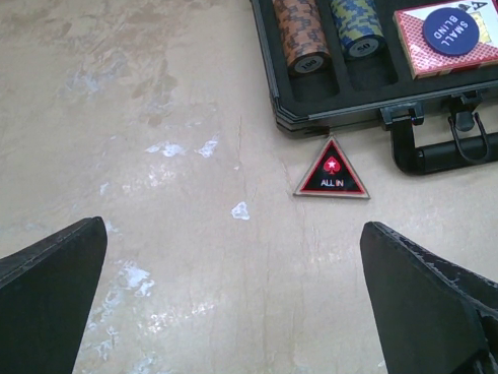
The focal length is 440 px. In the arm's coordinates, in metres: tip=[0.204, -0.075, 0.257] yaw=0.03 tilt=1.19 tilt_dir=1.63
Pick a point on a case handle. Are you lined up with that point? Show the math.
Case handle: at (491, 147)
Where the gripper would land if lowered straight down: (265, 281)
Gap right in the image: about 0.202 m
Gap up in the image: about 0.112 m
Image right, in the arm's axes = (cos(yaw), sin(yaw)) = (cos(0.03), sin(0.03)) = (1.000, 0.030)
Image up, in the arm's axes = (-sin(yaw), cos(yaw)) = (-0.030, 1.000)
Move = gap right * image right + gap up * image up = 0.202 * (1.000, 0.030) + 0.112 * (-0.030, 1.000) = (0.199, 0.118) m
Target = tip + move = (0.204, -0.075) + (0.199, 0.118) = (0.403, 0.043) m
Distance to move = sqrt(0.199^2 + 0.118^2) = 0.231 m
Lined up (within 0.02 m)? 0.231 >= 0.02, so no
